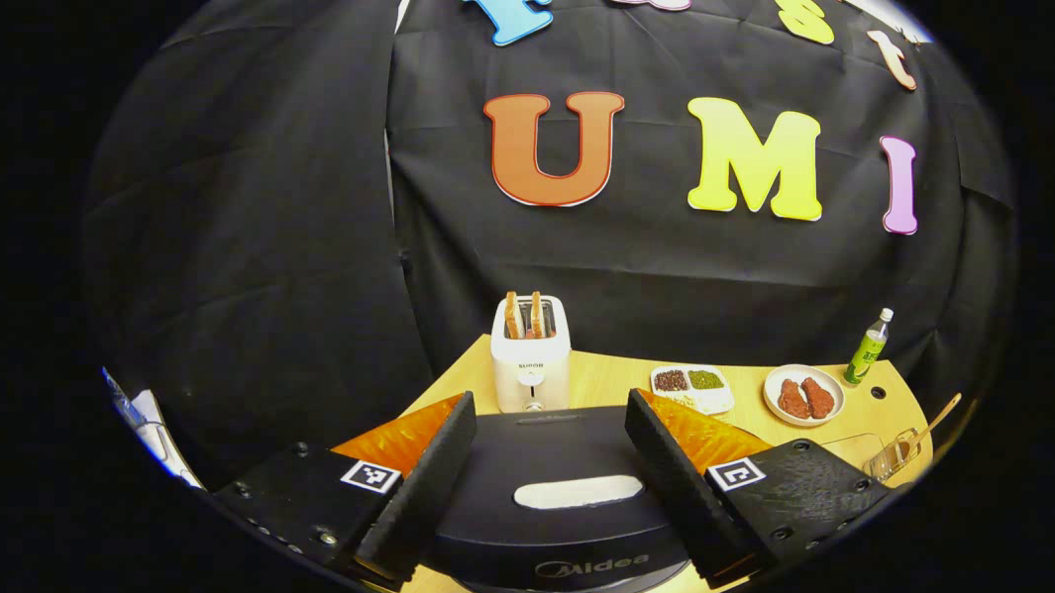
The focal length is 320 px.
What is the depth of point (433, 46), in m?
0.571
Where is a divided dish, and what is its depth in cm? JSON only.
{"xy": [690, 385], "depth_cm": 52.9}
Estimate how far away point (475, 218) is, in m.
0.712
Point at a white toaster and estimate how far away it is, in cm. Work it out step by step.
Location: (530, 356)
Edges: (491, 352), (570, 352)
Span in pixels = 570 − 491 = 79 px
Physical span ≈ 11.4 cm
Depth = focal length × physical span / span in pixels = 320 × 11.4 / 79 = 46.2 cm
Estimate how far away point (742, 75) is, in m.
0.494
